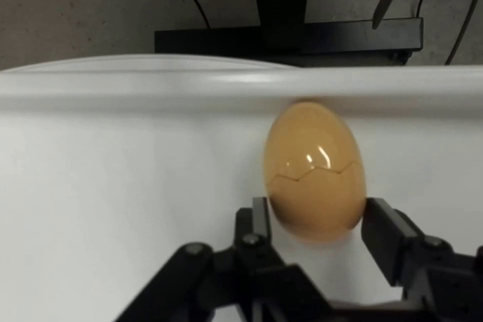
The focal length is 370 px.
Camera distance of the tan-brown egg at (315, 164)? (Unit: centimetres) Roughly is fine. 16
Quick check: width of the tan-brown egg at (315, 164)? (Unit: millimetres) 45
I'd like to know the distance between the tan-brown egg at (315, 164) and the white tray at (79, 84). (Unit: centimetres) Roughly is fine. 13
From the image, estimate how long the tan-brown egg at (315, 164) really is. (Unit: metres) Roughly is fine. 0.07
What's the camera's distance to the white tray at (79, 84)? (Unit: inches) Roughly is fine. 8
